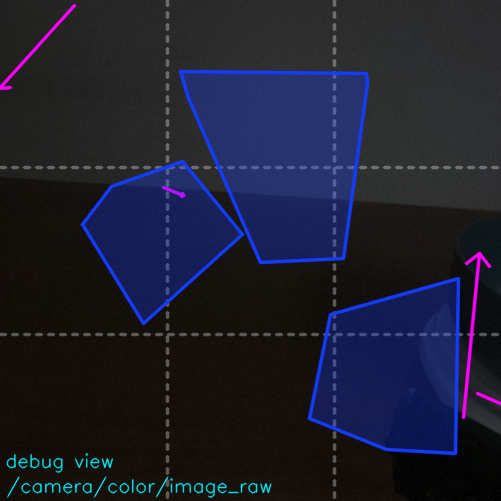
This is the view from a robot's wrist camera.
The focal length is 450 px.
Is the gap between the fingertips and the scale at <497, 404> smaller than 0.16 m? No.
